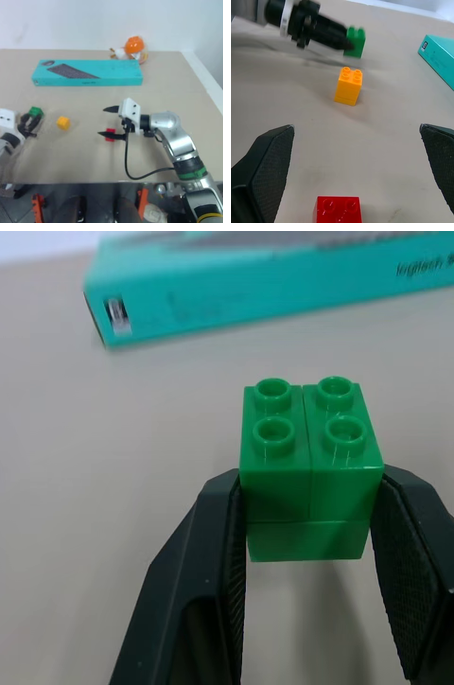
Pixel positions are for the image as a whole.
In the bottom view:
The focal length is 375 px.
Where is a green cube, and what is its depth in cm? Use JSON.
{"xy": [313, 468], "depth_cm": 8.2}
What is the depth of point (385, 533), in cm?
8.4
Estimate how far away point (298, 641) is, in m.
0.10
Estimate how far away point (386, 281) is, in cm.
27.2
